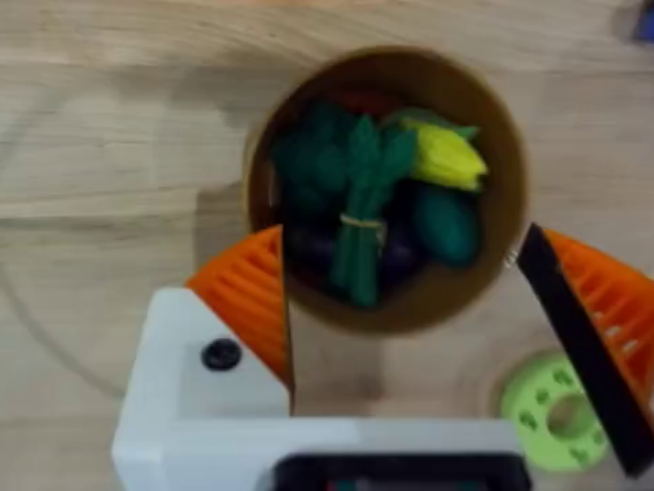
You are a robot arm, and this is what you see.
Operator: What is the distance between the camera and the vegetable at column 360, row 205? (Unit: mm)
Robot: 269 mm.
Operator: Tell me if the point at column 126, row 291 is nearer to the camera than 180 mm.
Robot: No.
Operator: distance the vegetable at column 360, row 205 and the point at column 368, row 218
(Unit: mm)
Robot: 9 mm.
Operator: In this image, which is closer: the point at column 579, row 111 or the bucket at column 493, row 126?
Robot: The bucket at column 493, row 126.
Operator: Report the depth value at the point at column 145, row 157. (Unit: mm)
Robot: 308 mm.
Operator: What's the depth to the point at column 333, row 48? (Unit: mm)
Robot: 324 mm.
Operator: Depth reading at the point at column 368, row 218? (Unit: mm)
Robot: 274 mm.
